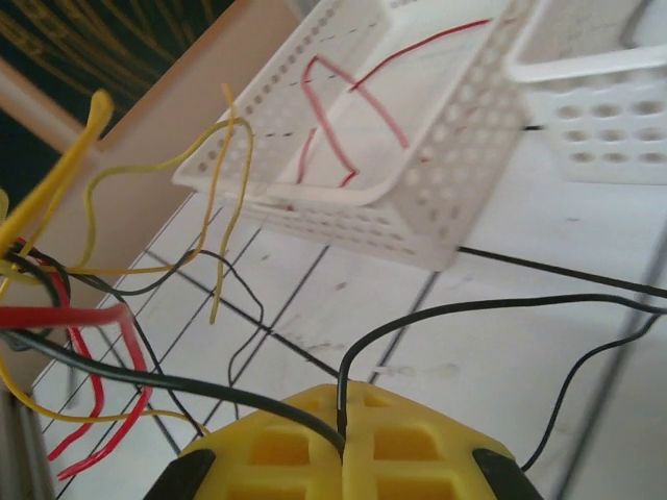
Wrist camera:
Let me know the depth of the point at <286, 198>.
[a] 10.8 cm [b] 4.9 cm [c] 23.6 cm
c
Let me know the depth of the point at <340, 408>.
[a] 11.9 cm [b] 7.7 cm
b
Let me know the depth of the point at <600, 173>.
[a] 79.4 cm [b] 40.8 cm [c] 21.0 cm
c
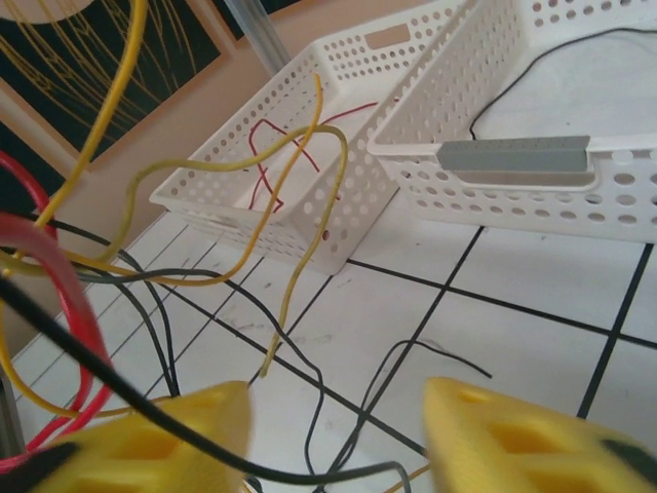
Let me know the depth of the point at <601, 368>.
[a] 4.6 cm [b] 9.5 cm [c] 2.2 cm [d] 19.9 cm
d
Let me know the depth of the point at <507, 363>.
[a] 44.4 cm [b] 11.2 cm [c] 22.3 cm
c
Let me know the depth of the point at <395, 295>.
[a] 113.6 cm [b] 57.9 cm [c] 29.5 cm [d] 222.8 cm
c
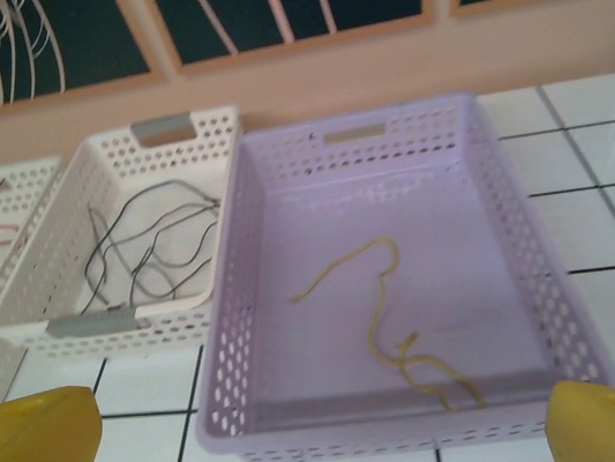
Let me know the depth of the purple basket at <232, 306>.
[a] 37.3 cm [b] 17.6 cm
a
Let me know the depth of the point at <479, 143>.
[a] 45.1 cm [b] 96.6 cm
a
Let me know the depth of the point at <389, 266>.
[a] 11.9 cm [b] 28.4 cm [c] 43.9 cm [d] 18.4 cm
c
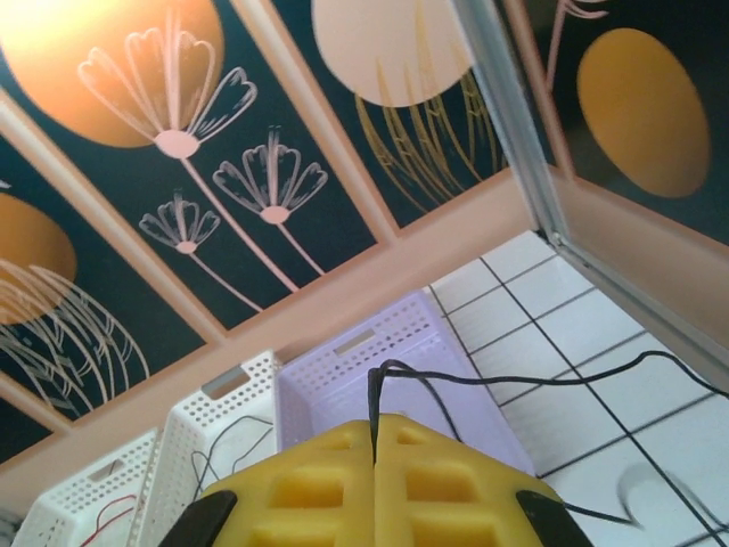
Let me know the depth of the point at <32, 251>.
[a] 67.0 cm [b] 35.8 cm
a
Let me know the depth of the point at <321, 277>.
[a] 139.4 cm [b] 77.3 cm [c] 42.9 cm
b
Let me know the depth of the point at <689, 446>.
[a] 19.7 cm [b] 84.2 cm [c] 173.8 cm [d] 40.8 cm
d
